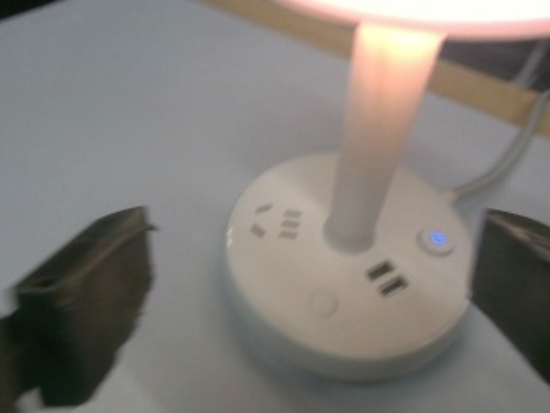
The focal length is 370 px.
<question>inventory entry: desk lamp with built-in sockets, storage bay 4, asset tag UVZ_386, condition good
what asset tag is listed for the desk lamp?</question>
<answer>the asset tag is UVZ_386.</answer>
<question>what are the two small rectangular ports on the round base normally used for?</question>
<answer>they're usb ports, normally used for charging things like phones.</answer>
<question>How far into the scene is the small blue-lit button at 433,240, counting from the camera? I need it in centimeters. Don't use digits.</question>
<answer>seventeen centimetres</answer>
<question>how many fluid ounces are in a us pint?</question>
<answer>there are 16 us fluid ounces in a us pint.</answer>
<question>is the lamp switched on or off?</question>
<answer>the lamp is on and glowing.</answer>
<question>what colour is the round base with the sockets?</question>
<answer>white</answer>
